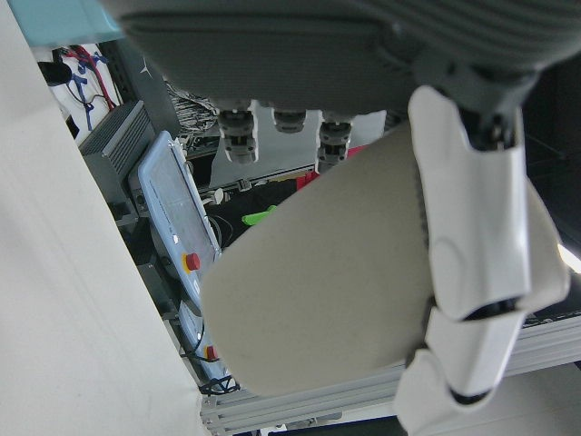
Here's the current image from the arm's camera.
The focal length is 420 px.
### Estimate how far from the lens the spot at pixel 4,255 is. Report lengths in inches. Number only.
13.0

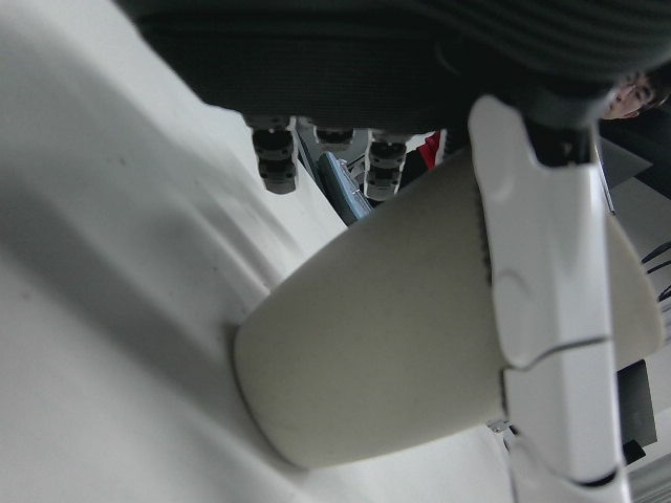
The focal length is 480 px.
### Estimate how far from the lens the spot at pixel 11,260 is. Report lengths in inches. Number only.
3.7

